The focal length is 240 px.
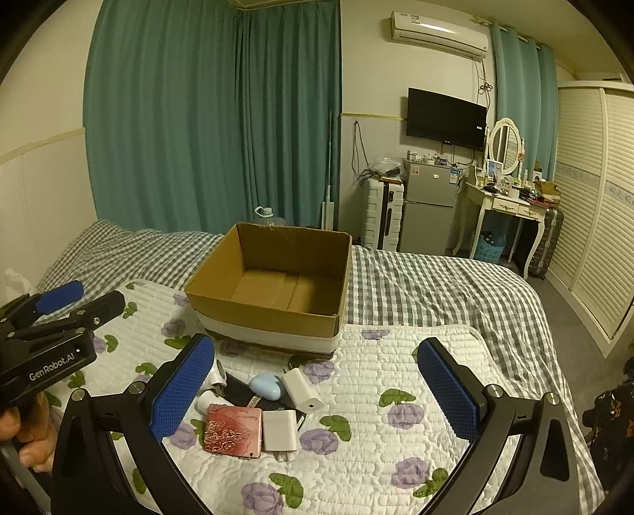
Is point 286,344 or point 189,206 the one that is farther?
point 189,206

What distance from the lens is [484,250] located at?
1.641 meters

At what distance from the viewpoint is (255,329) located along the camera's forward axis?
319 mm

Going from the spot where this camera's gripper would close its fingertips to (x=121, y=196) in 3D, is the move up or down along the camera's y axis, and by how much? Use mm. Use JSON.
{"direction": "up", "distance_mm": 390}

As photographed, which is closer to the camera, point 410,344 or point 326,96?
point 410,344

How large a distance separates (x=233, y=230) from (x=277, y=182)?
1983 mm

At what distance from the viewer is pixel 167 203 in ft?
4.133

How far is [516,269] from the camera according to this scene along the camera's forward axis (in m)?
1.771

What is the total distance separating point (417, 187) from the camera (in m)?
1.607

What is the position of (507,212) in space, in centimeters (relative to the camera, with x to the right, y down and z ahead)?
(147.5, -41.6, 143.5)

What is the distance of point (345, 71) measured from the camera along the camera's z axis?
159.7cm

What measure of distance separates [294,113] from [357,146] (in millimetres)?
650

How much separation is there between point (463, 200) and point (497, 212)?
1.210 feet

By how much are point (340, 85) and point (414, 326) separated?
2.088m

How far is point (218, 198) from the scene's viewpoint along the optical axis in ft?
5.987

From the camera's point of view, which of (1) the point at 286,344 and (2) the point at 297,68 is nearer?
(1) the point at 286,344

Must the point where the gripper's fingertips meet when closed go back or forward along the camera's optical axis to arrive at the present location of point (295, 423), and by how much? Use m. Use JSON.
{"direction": "forward", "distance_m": 0.119}

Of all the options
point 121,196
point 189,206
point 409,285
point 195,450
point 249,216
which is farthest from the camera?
point 249,216

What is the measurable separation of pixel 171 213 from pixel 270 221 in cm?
68.5

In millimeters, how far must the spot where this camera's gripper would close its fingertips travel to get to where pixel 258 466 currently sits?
214

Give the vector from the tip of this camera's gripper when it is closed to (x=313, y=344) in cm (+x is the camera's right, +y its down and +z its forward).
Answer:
(-0.6, 7.1, 19.6)

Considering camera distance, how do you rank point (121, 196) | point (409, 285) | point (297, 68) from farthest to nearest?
point (297, 68) → point (121, 196) → point (409, 285)

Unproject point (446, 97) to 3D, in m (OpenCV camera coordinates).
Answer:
(1.073, -1.394, 1.447)

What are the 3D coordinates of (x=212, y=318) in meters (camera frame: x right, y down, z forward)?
(-0.149, 0.075, 0.323)

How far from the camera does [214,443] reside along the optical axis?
8.37 inches

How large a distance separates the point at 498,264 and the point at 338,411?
7.625 ft

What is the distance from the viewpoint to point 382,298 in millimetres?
446
